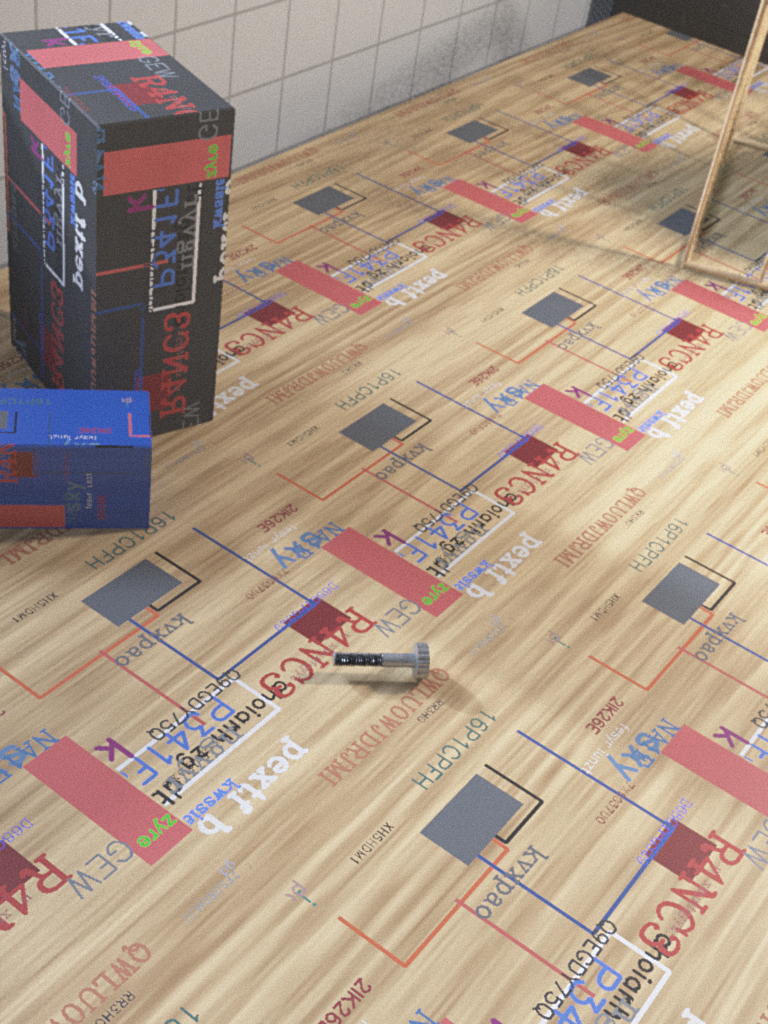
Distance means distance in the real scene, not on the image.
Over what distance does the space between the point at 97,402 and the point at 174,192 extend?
94mm

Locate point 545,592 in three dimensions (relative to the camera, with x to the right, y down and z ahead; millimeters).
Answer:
(70, 35, 602)

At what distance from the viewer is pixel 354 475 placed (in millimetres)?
649

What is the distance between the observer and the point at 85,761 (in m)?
0.496

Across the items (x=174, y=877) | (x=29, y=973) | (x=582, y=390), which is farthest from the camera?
(x=582, y=390)

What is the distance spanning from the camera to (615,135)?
101.0 cm

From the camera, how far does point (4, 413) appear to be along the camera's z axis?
0.574m

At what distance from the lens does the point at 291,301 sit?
2.507 ft

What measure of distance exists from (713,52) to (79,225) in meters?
0.778

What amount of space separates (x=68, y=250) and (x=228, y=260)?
0.202 m

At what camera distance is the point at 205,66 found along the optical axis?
0.868 metres

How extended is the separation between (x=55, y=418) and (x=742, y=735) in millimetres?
309

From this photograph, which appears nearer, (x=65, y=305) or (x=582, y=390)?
(x=65, y=305)

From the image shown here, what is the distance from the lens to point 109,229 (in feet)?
1.863

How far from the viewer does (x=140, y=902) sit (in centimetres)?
45.4

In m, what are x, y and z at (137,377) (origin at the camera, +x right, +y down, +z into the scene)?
(-0.111, -0.061, 0.623)

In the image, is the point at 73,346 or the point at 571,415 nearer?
the point at 73,346

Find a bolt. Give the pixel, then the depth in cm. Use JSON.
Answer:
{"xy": [389, 660], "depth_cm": 54.4}
